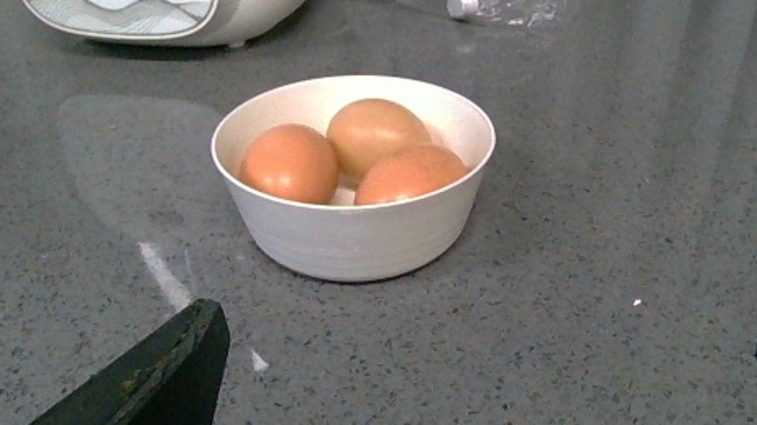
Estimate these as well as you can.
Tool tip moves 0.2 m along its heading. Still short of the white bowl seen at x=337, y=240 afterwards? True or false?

false

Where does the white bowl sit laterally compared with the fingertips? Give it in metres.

0.042 m to the left

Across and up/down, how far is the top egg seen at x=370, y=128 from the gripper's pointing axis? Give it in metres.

0.035 m to the left, then 0.061 m down

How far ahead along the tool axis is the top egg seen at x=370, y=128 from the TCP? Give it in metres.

0.190 m

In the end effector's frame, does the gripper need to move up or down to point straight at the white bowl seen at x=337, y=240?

down

